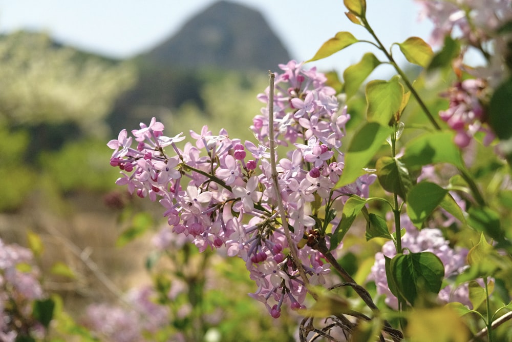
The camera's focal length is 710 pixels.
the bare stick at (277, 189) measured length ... 5 inches
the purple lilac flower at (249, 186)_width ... 5 inches
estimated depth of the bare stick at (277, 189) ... 16 inches
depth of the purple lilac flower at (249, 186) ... 16 inches
